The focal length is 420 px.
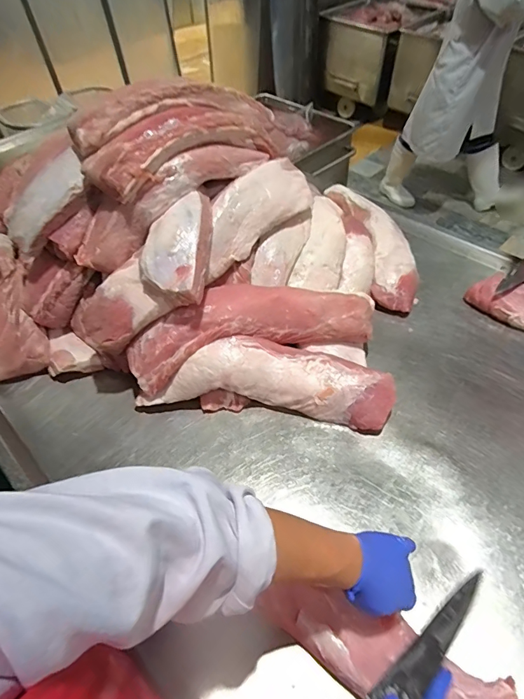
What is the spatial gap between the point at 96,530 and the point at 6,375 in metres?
0.707

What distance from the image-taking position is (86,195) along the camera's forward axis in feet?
2.668

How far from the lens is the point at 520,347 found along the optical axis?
895 millimetres

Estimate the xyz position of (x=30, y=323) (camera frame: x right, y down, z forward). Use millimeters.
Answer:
(-477, -53, 863)

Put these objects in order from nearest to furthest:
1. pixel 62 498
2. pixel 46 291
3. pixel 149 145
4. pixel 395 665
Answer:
pixel 62 498, pixel 395 665, pixel 149 145, pixel 46 291

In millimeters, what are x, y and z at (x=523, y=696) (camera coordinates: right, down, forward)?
(330, 439, 530)

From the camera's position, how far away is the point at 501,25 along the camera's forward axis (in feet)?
5.745

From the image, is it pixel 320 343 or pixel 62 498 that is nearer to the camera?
pixel 62 498

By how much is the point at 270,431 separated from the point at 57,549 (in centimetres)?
54.5

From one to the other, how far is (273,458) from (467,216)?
230.2 cm

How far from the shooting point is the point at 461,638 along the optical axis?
0.565 meters

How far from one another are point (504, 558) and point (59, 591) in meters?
0.634

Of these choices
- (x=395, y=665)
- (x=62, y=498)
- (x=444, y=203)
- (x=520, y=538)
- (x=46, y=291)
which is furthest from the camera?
(x=444, y=203)

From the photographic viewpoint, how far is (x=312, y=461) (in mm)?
748

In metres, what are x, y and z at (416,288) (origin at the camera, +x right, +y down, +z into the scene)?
(0.359, -0.143, 0.977)

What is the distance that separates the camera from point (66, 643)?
257 millimetres

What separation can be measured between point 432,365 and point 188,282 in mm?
528

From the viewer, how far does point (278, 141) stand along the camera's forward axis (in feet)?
6.140

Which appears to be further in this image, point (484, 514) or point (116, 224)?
point (116, 224)

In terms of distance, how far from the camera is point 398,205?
2506 mm

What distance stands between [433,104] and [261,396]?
2.013 metres

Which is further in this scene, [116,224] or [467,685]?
[116,224]

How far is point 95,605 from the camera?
10.74 inches
